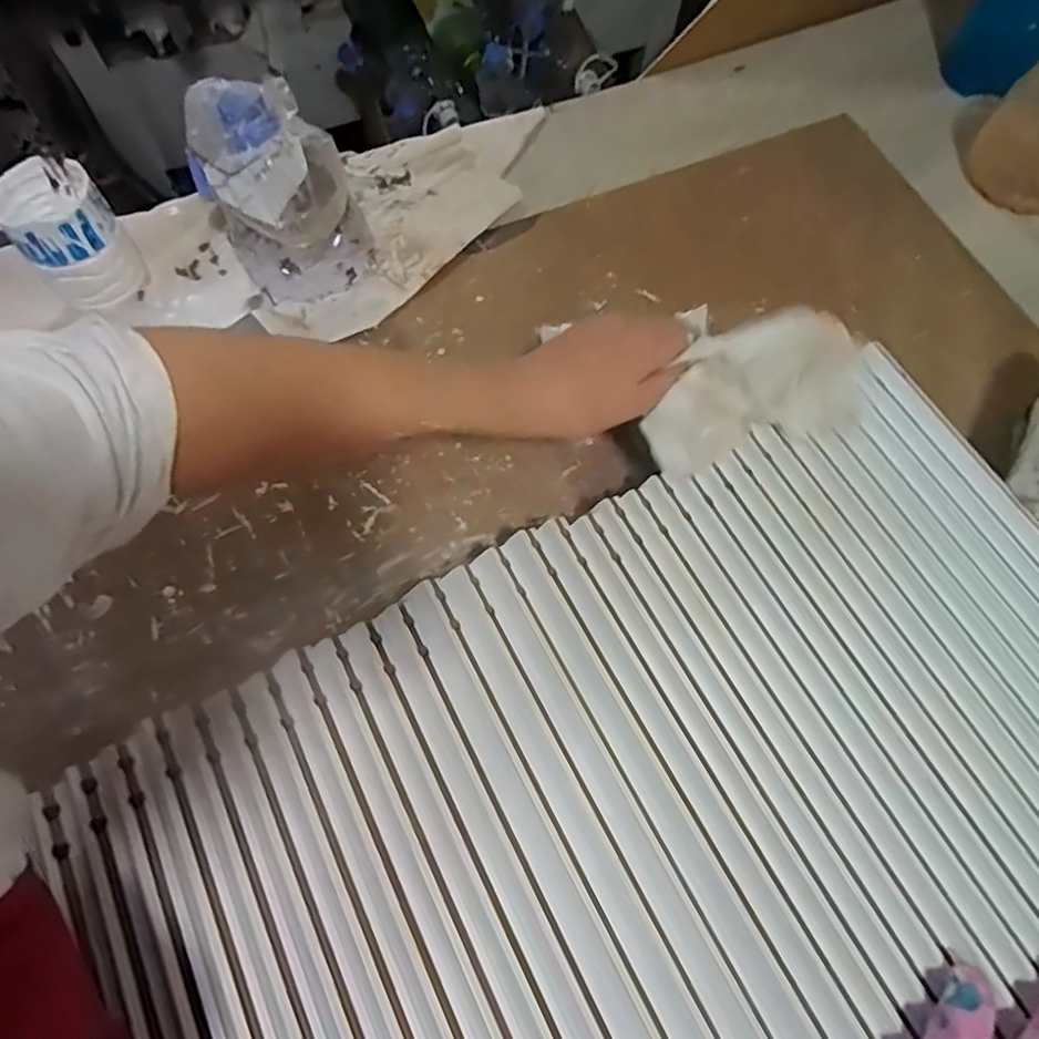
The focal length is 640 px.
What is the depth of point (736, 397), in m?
0.362
